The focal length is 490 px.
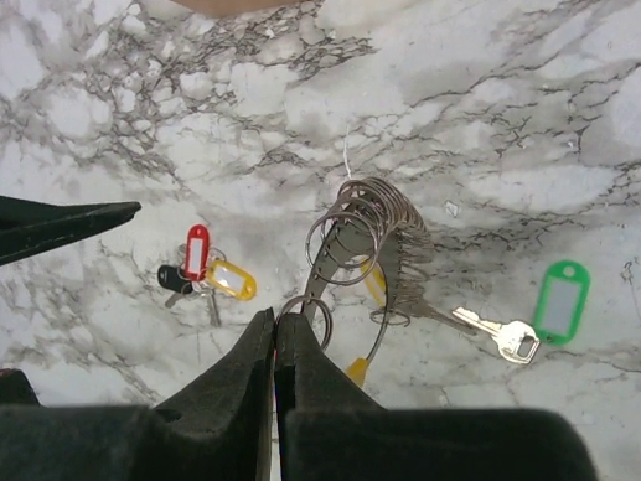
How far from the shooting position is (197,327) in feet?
1.407

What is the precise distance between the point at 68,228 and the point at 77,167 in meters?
0.422

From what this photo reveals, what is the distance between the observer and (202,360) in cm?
42.8

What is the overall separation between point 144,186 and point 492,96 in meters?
0.314

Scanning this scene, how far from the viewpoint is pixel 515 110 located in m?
0.284

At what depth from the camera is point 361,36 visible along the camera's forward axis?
331 millimetres

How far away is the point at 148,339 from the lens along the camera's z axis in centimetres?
46.6

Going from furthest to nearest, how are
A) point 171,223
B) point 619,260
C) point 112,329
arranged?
point 112,329 → point 171,223 → point 619,260

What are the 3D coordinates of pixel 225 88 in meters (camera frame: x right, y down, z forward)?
(-0.077, -0.122, 0.395)

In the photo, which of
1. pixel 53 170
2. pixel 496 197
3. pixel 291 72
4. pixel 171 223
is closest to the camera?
pixel 496 197

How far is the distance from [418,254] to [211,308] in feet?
0.630

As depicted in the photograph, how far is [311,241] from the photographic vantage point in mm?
360

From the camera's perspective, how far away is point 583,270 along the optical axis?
0.269 m

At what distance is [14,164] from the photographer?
578mm

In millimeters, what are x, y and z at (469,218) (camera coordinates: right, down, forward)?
(90, -13, 300)

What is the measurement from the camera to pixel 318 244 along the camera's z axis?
35.7 centimetres

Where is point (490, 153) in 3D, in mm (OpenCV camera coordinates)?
(100, -51, 292)

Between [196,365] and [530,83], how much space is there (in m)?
0.340

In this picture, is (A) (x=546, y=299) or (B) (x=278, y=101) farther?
(B) (x=278, y=101)

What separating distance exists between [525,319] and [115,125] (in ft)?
1.313

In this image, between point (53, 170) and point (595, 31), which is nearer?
point (595, 31)

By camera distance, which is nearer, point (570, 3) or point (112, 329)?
point (570, 3)

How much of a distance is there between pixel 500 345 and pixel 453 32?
0.622ft
